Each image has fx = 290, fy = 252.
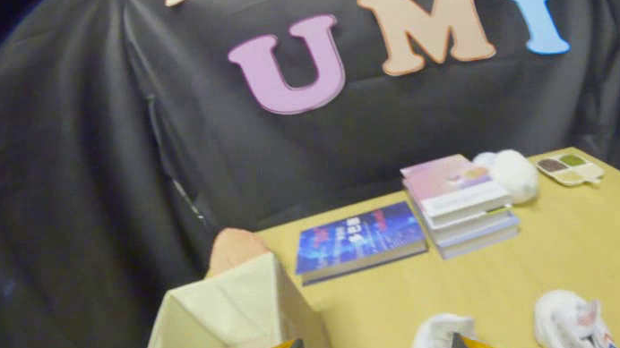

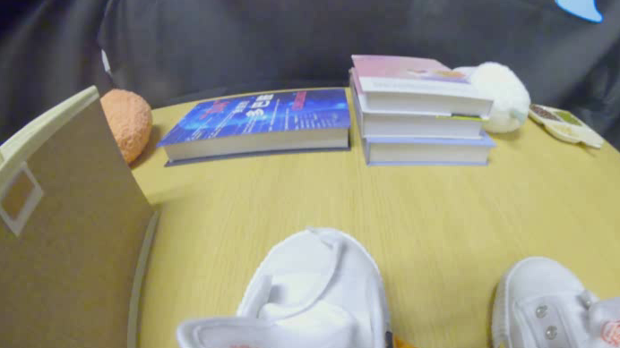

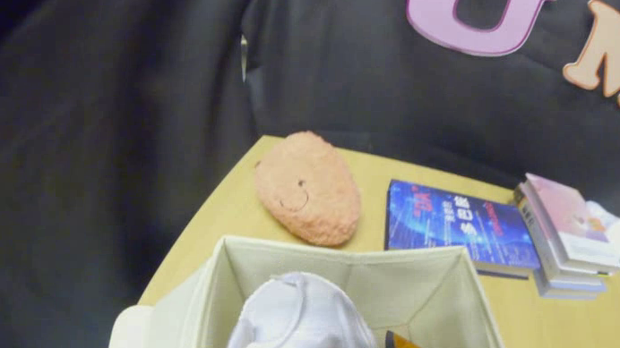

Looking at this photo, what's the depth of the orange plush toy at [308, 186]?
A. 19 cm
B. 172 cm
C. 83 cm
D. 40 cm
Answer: D
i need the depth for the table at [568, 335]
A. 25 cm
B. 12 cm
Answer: A
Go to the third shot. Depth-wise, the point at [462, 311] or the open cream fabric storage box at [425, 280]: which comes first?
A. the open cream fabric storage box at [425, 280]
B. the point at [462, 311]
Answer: B
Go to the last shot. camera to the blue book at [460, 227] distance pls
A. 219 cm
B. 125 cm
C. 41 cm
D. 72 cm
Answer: C
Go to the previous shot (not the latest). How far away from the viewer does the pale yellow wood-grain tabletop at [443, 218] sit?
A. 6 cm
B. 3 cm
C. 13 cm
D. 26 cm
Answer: D
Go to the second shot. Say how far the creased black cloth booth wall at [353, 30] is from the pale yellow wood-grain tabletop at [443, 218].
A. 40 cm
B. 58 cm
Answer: B
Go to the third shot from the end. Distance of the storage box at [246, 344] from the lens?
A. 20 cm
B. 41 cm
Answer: B
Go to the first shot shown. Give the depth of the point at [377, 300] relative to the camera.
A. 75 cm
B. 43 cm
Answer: B
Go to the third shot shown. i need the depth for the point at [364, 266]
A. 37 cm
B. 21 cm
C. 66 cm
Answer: B
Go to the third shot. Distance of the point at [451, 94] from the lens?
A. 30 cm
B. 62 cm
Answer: B
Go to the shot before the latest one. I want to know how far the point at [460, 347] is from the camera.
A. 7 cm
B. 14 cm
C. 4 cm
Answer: B
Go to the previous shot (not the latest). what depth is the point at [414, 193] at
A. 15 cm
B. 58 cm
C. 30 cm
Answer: C
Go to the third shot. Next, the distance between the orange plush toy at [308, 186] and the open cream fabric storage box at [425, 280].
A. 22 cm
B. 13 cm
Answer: A
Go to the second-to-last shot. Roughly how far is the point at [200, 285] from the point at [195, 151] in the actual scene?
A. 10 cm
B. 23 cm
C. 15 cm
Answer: B
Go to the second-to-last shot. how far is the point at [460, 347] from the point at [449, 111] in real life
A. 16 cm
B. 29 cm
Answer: B
